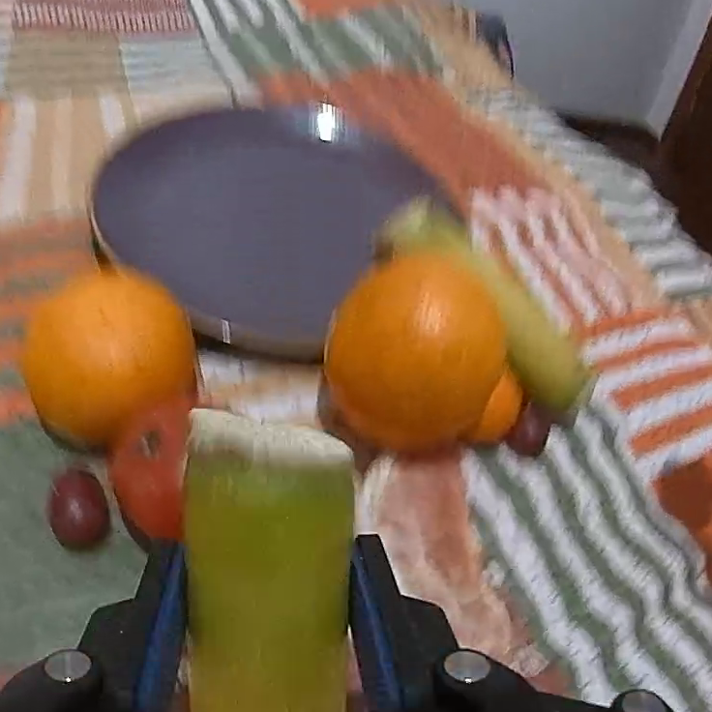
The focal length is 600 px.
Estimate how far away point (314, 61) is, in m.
0.460
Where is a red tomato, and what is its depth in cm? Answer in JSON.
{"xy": [153, 445], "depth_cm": 17.4}
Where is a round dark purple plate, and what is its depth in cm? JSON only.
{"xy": [255, 214], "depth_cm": 29.9}
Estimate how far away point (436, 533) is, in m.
0.186
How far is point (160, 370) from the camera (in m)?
0.199
